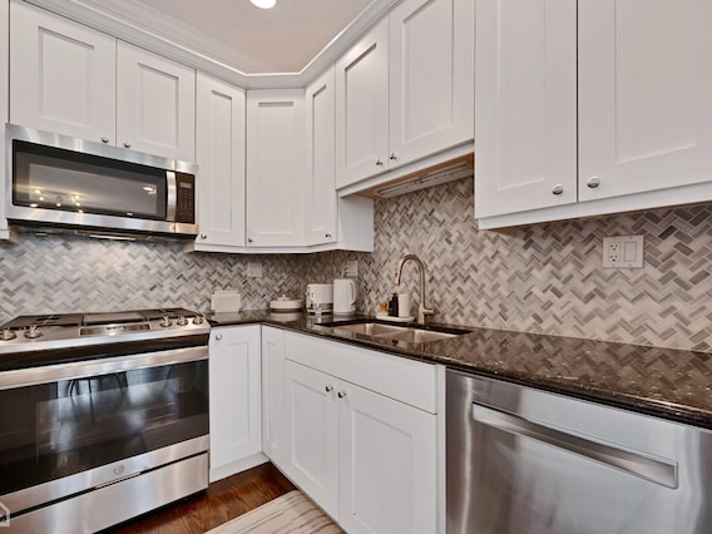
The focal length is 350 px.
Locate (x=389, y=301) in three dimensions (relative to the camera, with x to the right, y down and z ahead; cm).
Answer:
(21, 21, 214)

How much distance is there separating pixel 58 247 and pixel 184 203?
72 cm

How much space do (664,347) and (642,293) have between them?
18 cm

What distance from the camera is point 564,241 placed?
4.48 ft

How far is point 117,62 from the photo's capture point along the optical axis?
197cm

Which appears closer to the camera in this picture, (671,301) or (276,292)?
(671,301)

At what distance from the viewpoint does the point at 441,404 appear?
43.0 inches

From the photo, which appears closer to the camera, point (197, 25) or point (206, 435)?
point (206, 435)

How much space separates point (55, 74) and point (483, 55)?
203 centimetres

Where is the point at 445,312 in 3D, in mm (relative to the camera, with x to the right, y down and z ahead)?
(474, 239, 1820)

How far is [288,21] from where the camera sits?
227 cm

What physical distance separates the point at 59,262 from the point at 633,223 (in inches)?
110

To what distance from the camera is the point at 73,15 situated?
185cm

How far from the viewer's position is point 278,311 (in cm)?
268

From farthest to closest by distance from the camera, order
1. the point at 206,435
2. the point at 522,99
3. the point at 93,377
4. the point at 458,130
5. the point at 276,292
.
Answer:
the point at 276,292 > the point at 206,435 > the point at 93,377 > the point at 458,130 > the point at 522,99

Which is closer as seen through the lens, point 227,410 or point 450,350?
point 450,350

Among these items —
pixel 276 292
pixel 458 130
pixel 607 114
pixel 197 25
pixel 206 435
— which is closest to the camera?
pixel 607 114

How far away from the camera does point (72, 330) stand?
5.47 feet

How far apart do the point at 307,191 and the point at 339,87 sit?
2.21 ft

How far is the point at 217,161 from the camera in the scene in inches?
92.1

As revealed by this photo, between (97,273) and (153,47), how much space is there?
1.36 m

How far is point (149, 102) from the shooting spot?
6.83 ft

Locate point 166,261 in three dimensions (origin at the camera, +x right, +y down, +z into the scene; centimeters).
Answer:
(-126, -4, 242)
